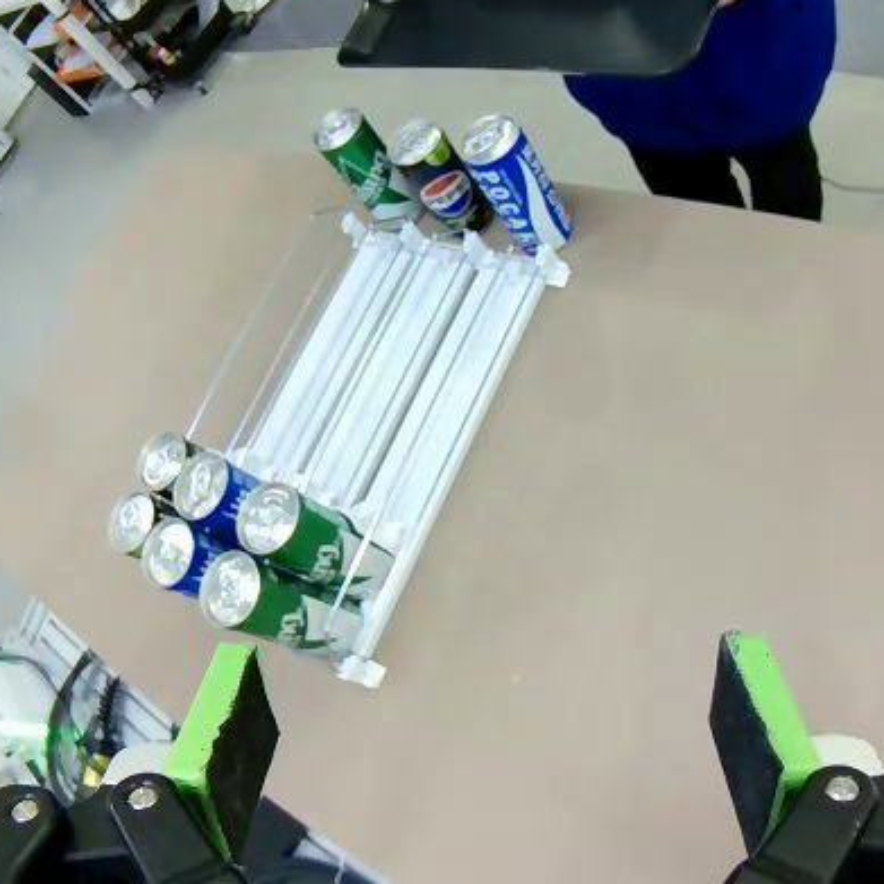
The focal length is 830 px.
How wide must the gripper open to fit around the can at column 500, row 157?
Around 52 millimeters across.
